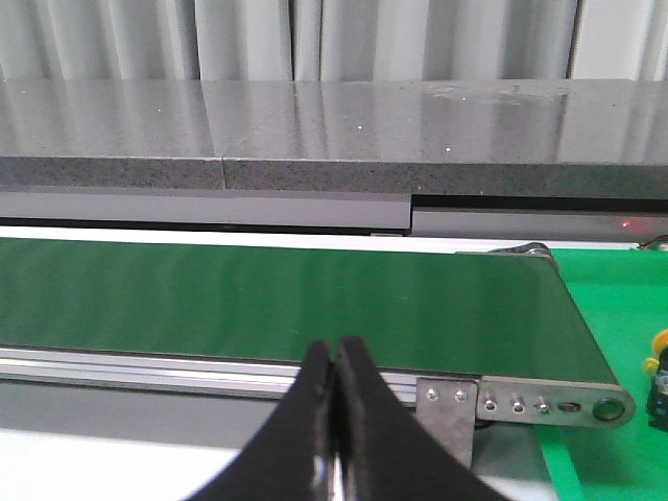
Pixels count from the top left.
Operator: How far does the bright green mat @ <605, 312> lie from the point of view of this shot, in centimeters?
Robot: About 46.4 cm from the camera.
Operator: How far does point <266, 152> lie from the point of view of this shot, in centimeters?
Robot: About 62.3 cm from the camera.
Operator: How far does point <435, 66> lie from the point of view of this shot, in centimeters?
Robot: About 117.5 cm from the camera.
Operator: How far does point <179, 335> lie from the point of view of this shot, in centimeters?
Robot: About 33.2 cm from the camera.
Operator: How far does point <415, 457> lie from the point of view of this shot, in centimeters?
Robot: About 6.9 cm from the camera.
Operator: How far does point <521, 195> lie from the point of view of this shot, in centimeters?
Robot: About 57.9 cm from the camera.
